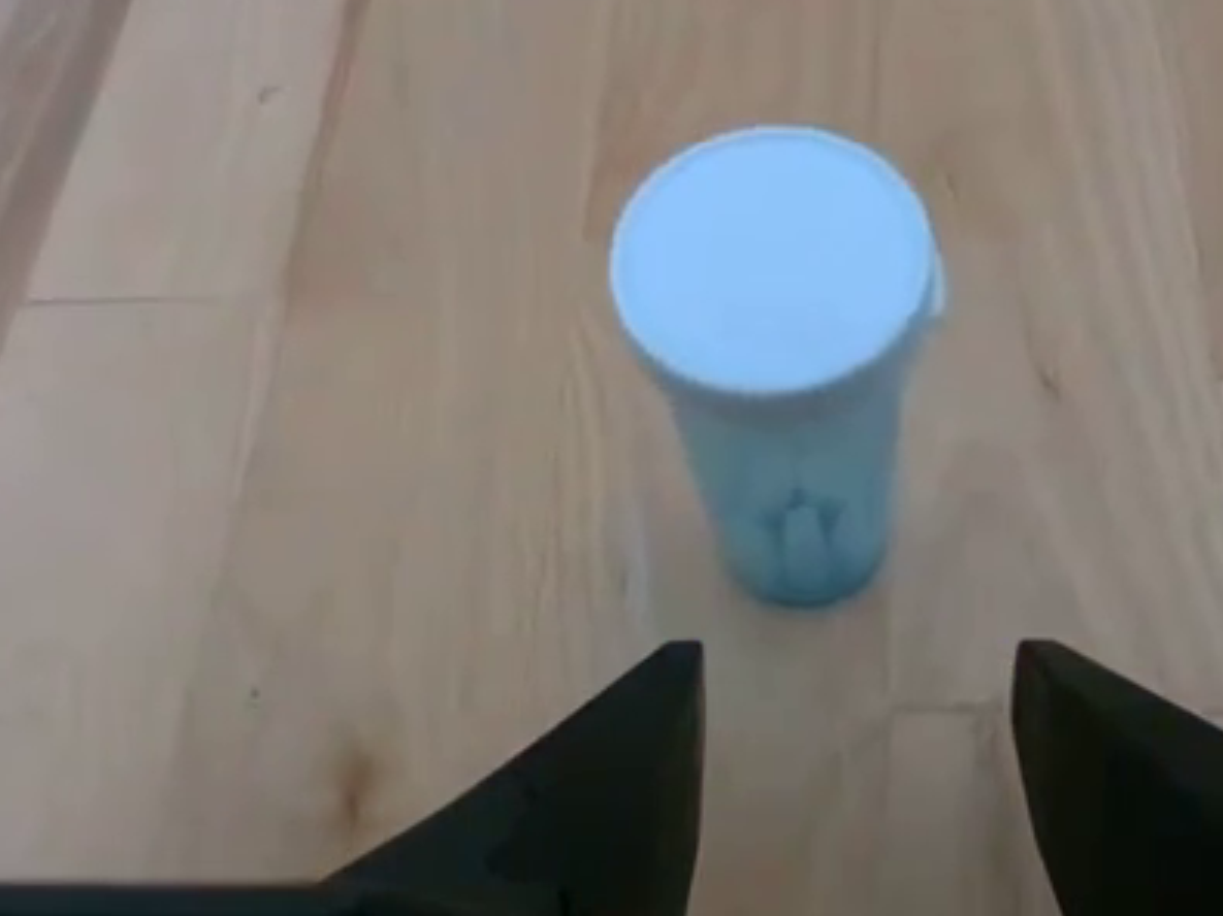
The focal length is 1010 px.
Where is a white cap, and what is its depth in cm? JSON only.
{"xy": [772, 249], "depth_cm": 8.0}
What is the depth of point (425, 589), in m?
0.137
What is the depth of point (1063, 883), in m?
0.092
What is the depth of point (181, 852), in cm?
12.6
